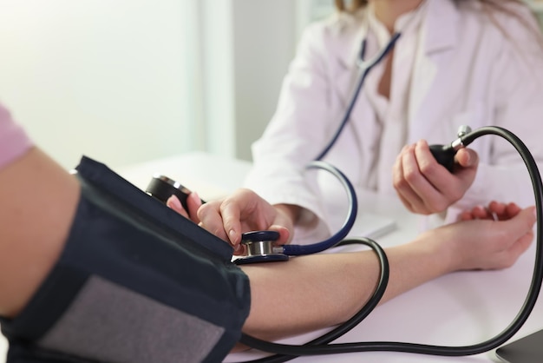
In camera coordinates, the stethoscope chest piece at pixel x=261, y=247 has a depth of 881 millimeters.
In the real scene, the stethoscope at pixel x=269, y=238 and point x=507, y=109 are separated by 594 millimeters, point to point.
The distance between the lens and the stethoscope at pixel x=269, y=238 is 882 millimeters.
